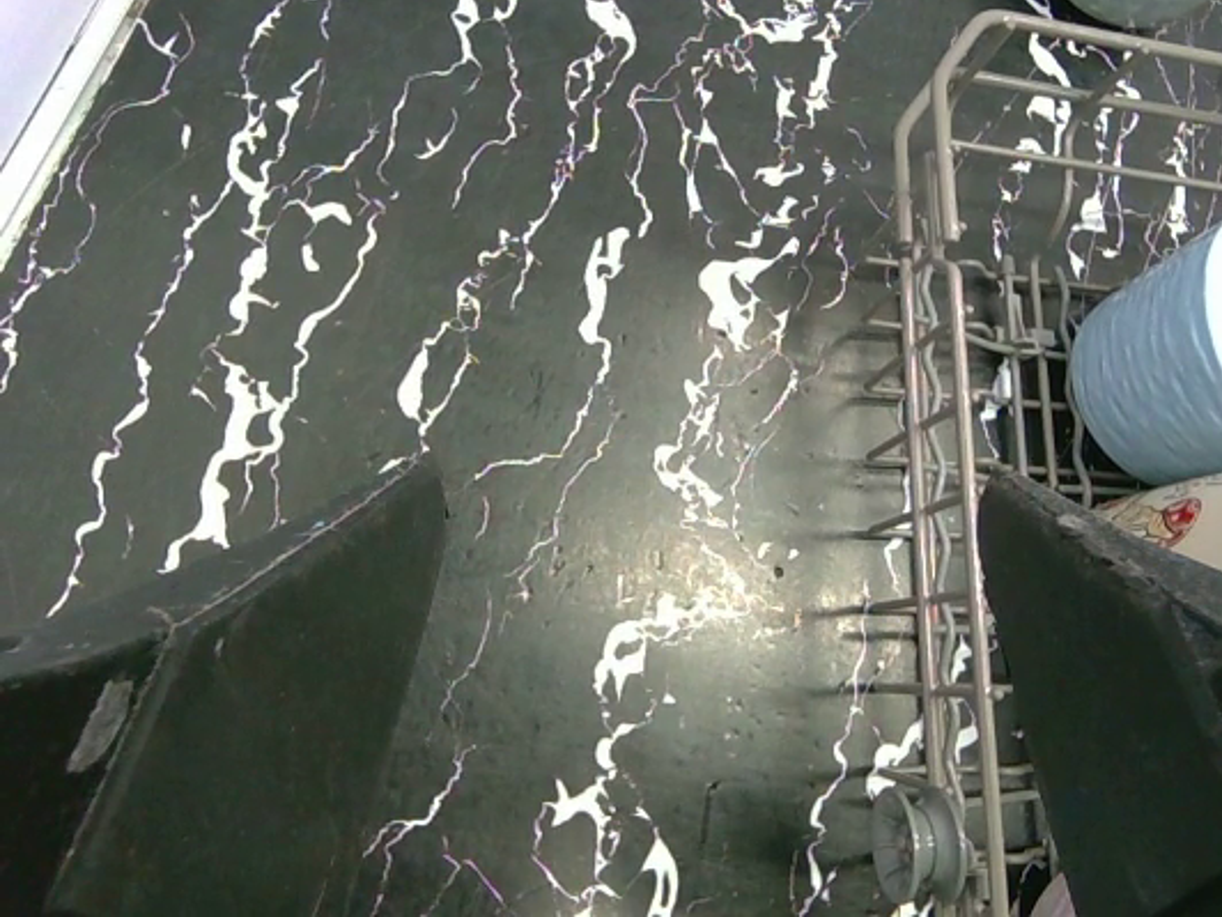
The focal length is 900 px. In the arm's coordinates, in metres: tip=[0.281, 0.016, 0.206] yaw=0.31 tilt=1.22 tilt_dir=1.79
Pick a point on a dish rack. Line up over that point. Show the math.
Dish rack: pixel (1161, 182)
Where the gripper would land: (589, 594)
Error right in the picture ≈ 0.259 m
Error up in the picture ≈ 0.196 m
Picture right, in the arm's axes = (cos(yaw), sin(yaw)) = (cos(0.31), sin(0.31)) = (0.952, 0.305)
Picture up, in the arm's axes = (-sin(yaw), cos(yaw)) = (-0.305, 0.952)
Move = error right · picture right + error up · picture up = 0.259 · (0.952, 0.305) + 0.196 · (-0.305, 0.952) = (0.187, 0.266) m
New position = tip + move = (0.281, 0.016) + (0.187, 0.266) = (0.468, 0.282) m
Length of the move = √(0.187² + 0.266²) = 0.325 m
Already lined up (within 0.02 m)? 0.325 ≥ 0.02, so no
